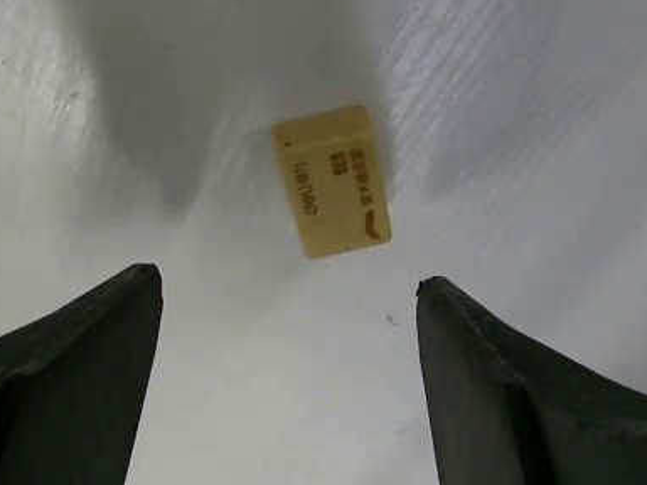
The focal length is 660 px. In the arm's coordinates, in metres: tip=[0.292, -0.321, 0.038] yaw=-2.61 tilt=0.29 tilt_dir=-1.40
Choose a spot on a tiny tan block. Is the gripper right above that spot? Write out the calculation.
Tiny tan block: pixel (329, 152)
Going straight down, the gripper lands at: (278, 221)
Gap right in the picture ~ 0.011 m
Gap up in the picture ~ 0.026 m
Picture right, in the arm's axes = (cos(yaw), sin(yaw)) = (cos(-2.61), sin(-2.61)) = (-0.862, -0.507)
Picture up, in the arm's axes = (-sin(yaw), cos(yaw)) = (0.507, -0.862)
Move = gap right * picture right + gap up * picture up = 0.011 * (-0.862, -0.507) + 0.026 * (0.507, -0.862) = (0.004, -0.028) m
Target = tip + move = (0.292, -0.321) + (0.004, -0.028) = (0.296, -0.349) m
Distance to move = sqrt(0.004**2 + (-0.028)**2) = 0.028 m
Lined up (within 0.02 m)? 0.028 >= 0.02, so no
